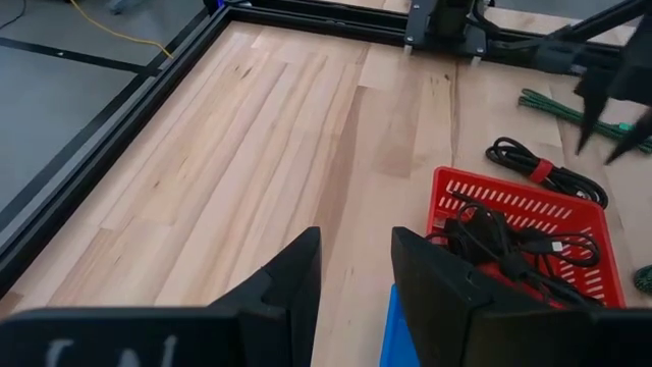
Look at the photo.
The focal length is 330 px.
how far away is the surface at 304,261 from the surface at 104,219
Options: 13.8 inches | 8.6 inches
=> 13.8 inches
how far away is the surface at 100,103 from the surface at 57,65
Options: 13.5 inches | 19.1 inches
=> 19.1 inches
how far away is the surface at 115,49 from the surface at 167,271
Options: 152.2 inches | 87.7 inches
=> 87.7 inches
Which of these two is further from the camera: the surface at 304,261, the surface at 104,219?
Options: the surface at 304,261 | the surface at 104,219
=> the surface at 104,219
Which object has the greater depth, the surface at 167,271 or the surface at 100,103?
Options: the surface at 167,271 | the surface at 100,103
=> the surface at 100,103
Camera distance of the surface at 57,65?
Options: 73.5 inches | 127.6 inches
=> 73.5 inches
Taking 40 inches as the threshold, is the surface at 115,49 beyond it from the camera?
Options: No | Yes
=> Yes
How far into the scene is the surface at 387,205, counting from the camera?
Options: 14.3 inches | 3.3 inches | 6.9 inches | 1.6 inches
=> 14.3 inches
